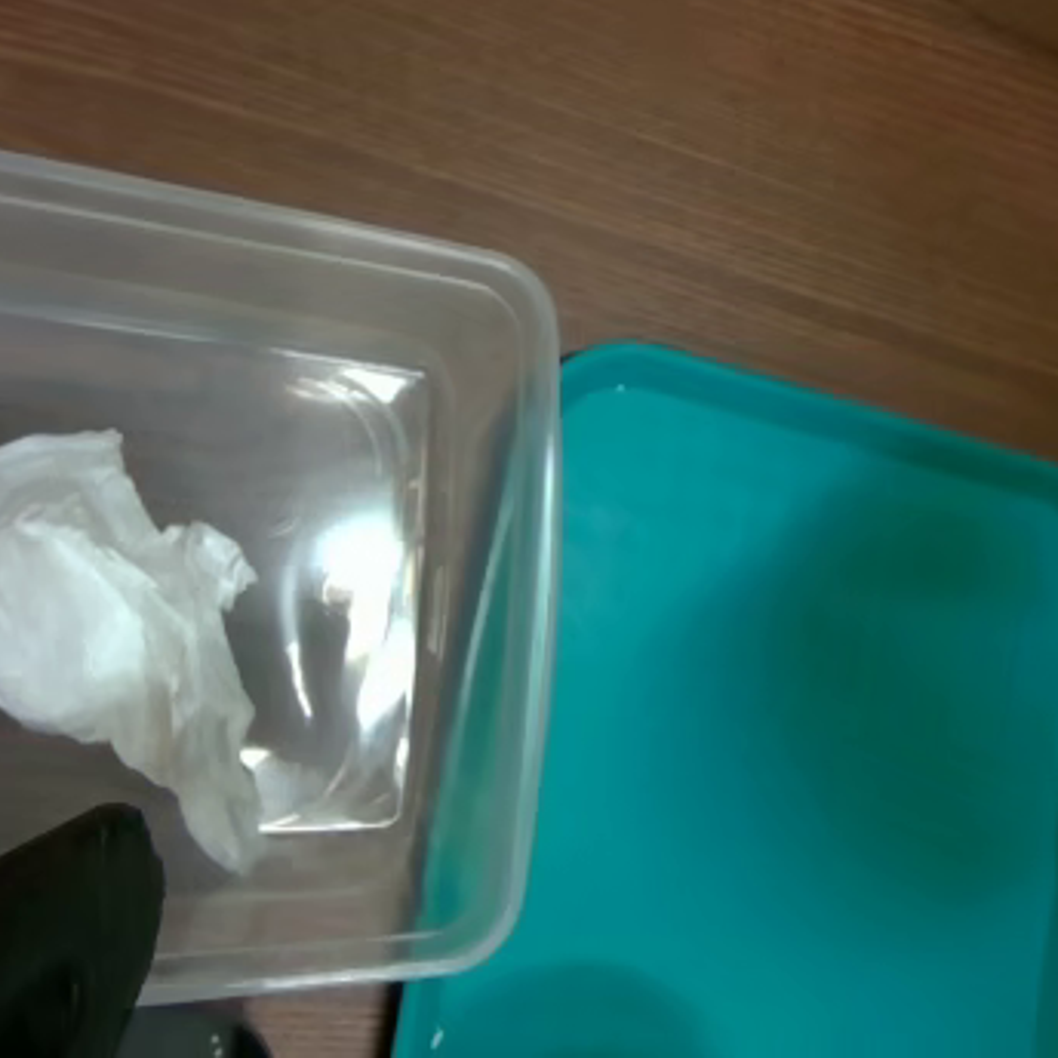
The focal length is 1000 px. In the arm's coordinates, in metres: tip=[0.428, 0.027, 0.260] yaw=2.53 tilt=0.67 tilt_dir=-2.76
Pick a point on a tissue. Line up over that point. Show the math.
Tissue: pixel (26, 579)
Spot straight below the gripper: (326, 671)
Error right in the image: about -0.083 m
Error up in the image: about 0.029 m
Image right, in the arm's axes = (cos(yaw), sin(yaw)) = (cos(2.53), sin(2.53)) = (-0.819, 0.574)
Image up, in the arm's axes = (-sin(yaw), cos(yaw)) = (-0.574, -0.819)
Move = error right * image right + error up * image up = -0.083 * (-0.819, 0.574) + 0.029 * (-0.574, -0.819) = (0.051, -0.071) m
New position = tip + move = (0.428, 0.027) + (0.051, -0.071) = (0.479, -0.044) m
Distance to move = sqrt(0.051^2 + (-0.071)^2) = 0.087 m
Lined up to begin with (within 0.02 m)? 0.087 >= 0.02, so no
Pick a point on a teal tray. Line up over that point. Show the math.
Teal tray: pixel (844, 576)
Spot straight below the gripper: (326, 671)
Error right in the image: about 0.207 m
Error up in the image: about 0.036 m
Image right, in the arm's axes = (cos(yaw), sin(yaw)) = (cos(2.53), sin(2.53)) = (-0.819, 0.574)
Image up, in the arm's axes = (-sin(yaw), cos(yaw)) = (-0.574, -0.819)
Move = error right * image right + error up * image up = 0.207 * (-0.819, 0.574) + 0.036 * (-0.574, -0.819) = (-0.190, 0.089) m
New position = tip + move = (0.428, 0.027) + (-0.190, 0.089) = (0.238, 0.116) m
Distance to move = sqrt((-0.190)^2 + 0.089^2) = 0.210 m
Lined up to begin with (within 0.02 m)? 0.210 >= 0.02, so no
